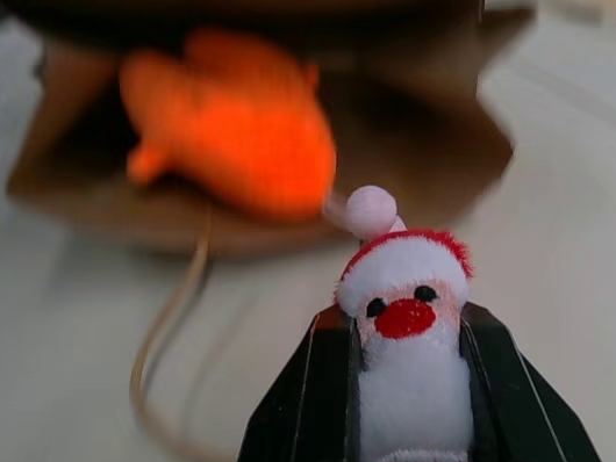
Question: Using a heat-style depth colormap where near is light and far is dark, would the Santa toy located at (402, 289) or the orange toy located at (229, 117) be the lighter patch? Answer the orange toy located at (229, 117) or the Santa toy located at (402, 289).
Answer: the Santa toy

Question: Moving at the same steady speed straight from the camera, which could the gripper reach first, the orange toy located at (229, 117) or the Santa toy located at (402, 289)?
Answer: the Santa toy

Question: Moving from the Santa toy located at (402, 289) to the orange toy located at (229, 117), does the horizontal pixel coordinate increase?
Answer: no

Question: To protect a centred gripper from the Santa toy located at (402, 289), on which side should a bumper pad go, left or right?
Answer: right

